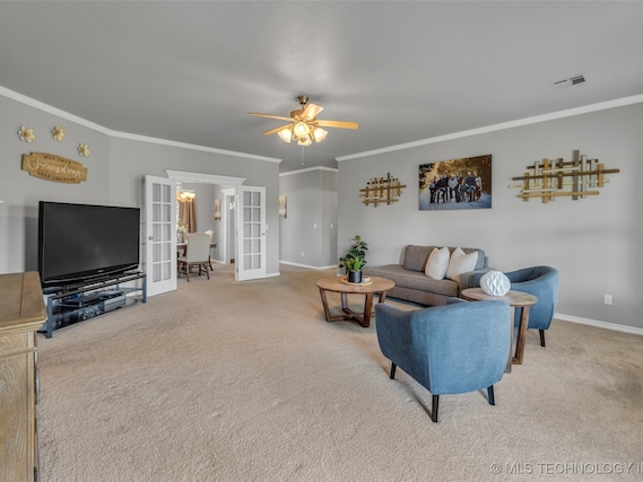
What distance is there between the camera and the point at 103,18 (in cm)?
229

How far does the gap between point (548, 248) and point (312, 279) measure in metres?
4.14

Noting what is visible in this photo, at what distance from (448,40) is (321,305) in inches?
136

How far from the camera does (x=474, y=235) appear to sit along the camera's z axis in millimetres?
4792

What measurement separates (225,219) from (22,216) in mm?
5366

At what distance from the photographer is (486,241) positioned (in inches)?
183

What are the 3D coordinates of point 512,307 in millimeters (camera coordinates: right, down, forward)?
(1471, 513, 2444)

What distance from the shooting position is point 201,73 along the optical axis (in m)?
3.06

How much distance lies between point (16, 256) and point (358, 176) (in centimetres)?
515

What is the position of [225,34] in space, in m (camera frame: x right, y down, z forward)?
(-0.70, -1.51, 2.42)

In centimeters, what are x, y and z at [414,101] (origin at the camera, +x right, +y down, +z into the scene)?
(105, -158, 362)

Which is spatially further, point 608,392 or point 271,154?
point 271,154

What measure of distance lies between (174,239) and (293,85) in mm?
3793

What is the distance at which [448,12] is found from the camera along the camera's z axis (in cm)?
210

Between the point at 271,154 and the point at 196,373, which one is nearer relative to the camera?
the point at 196,373

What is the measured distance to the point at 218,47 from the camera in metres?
2.61

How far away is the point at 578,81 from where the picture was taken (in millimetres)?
3049

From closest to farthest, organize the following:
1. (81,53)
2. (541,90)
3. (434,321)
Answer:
(434,321)
(81,53)
(541,90)

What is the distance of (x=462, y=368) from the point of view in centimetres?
194

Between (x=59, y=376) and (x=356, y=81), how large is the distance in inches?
139

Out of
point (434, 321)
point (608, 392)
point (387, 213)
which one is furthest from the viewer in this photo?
point (387, 213)

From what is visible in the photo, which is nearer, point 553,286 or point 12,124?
point 553,286

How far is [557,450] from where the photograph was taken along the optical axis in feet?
5.50
